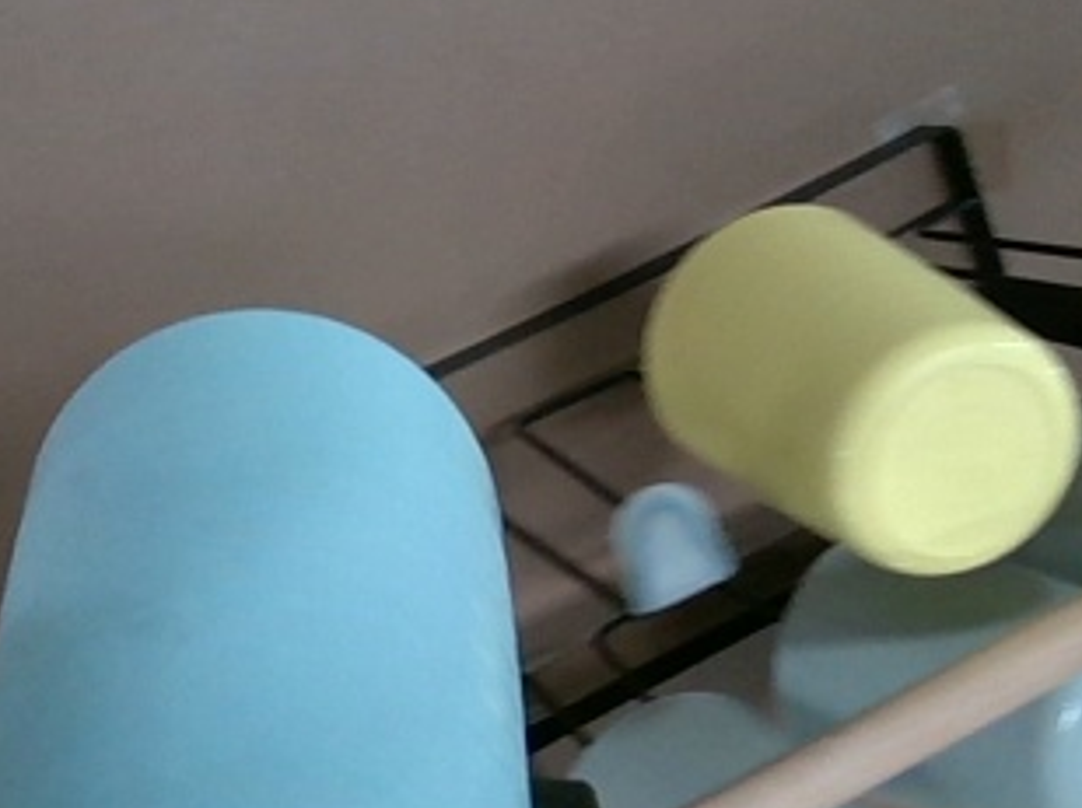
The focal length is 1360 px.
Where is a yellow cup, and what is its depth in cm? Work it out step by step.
Pixel: (838, 376)
Endpoints: (674, 270), (1047, 511)
Size in pixels = sqrt((1047 - 674)^2 + (511 - 270)^2) = 444 px
Actual size ≈ 10.0 cm
Depth = focal length * actual size / size in pixels = 1360 * 10.0 / 444 = 30.6 cm
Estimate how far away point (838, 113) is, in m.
0.440
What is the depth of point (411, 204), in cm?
41.5
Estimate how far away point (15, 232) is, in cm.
39.0
